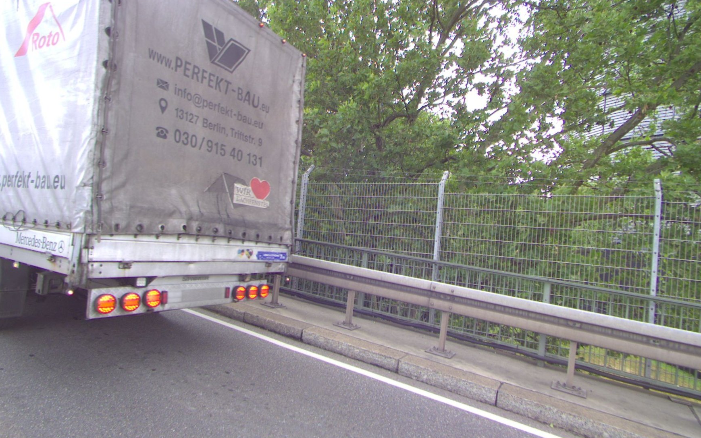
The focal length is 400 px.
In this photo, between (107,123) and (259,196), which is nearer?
(107,123)

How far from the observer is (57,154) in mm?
2879

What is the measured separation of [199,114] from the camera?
11.4ft

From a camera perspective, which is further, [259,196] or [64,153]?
[259,196]

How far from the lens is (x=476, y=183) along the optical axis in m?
7.26

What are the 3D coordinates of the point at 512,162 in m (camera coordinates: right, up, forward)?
(2.55, 0.85, 6.29)

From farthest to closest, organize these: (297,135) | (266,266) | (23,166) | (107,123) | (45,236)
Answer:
(297,135) → (266,266) → (23,166) → (45,236) → (107,123)

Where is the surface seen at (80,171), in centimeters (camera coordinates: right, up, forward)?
(-187, 32, 273)

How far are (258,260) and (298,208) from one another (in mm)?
824

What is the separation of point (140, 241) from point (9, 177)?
152 cm

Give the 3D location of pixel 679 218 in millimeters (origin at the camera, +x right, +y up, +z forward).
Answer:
(5047, 10, 6153)

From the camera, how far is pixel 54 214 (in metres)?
2.89

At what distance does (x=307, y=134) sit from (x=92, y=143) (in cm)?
231

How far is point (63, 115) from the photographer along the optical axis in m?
2.92

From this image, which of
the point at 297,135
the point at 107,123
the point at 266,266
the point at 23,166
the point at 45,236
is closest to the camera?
the point at 107,123

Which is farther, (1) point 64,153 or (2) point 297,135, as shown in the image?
(2) point 297,135

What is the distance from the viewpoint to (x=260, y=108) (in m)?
4.08

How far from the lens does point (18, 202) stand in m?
3.21

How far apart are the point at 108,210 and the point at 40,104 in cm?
123

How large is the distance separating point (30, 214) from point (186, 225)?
3.83 feet

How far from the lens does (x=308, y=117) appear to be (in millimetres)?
4619

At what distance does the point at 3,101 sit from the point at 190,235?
206cm

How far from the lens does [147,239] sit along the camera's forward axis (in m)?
3.02
